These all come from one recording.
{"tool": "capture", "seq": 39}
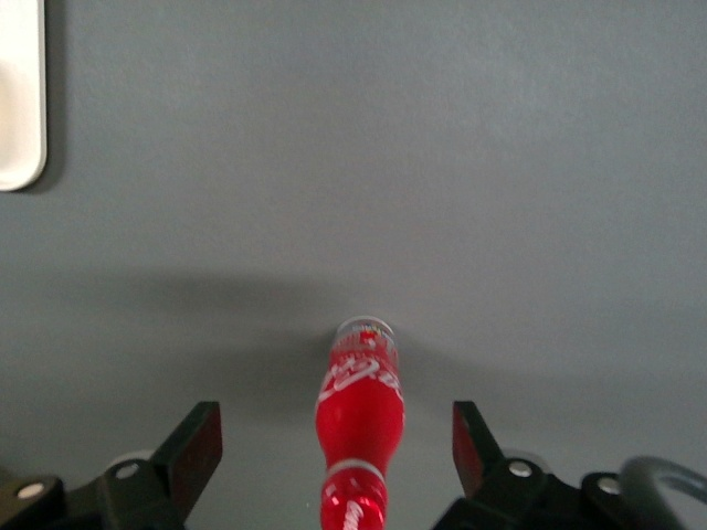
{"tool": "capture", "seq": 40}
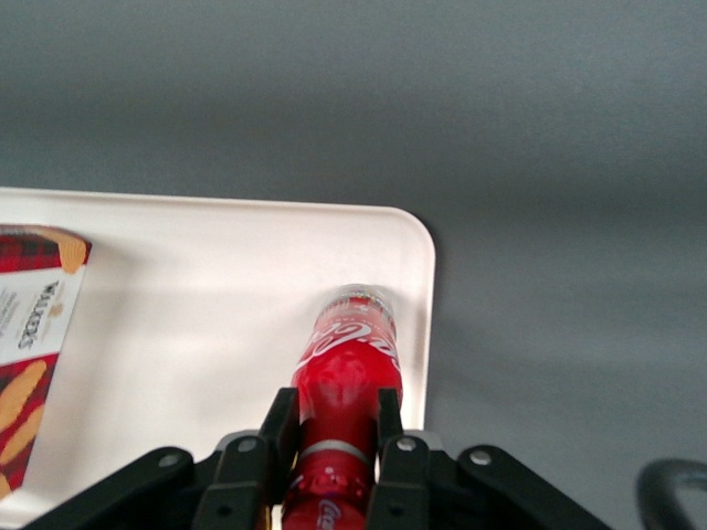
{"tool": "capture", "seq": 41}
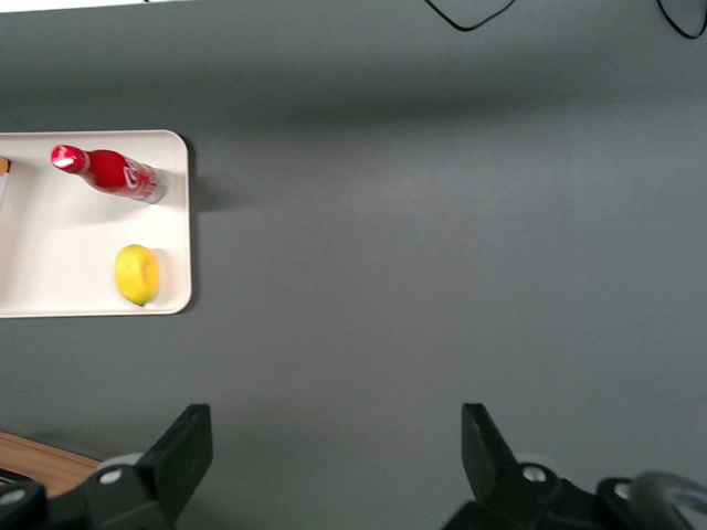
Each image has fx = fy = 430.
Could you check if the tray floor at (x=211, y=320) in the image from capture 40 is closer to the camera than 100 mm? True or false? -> False
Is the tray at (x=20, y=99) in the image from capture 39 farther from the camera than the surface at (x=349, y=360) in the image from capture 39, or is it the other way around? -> That would be the tray at (x=20, y=99) in the image from capture 39.
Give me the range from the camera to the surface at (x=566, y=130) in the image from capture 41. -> It's 633 mm away.
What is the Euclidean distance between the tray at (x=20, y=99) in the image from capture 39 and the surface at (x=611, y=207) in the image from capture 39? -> Approximately 438 mm.
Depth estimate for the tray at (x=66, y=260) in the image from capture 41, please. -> 611 mm, roughly.
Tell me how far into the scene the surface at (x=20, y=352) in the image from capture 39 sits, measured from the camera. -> Approximately 344 mm.
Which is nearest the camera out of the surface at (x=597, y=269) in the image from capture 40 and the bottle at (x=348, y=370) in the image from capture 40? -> I'd say the bottle at (x=348, y=370) in the image from capture 40.
